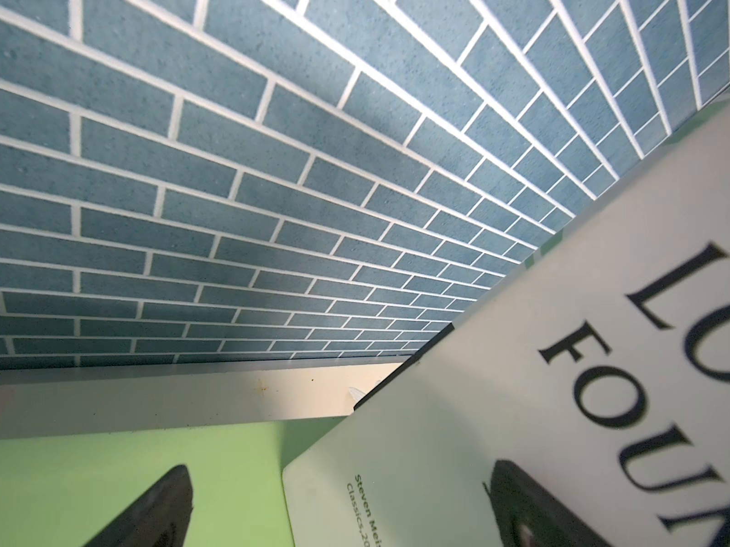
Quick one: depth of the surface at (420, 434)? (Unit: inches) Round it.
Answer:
4 inches
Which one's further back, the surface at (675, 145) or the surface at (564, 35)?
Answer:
the surface at (564, 35)
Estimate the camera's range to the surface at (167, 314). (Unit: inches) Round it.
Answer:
16 inches
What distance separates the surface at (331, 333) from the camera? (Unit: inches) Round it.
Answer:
24 inches
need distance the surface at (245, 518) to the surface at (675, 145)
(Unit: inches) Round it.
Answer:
9 inches
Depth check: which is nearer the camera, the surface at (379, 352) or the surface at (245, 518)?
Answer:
the surface at (245, 518)
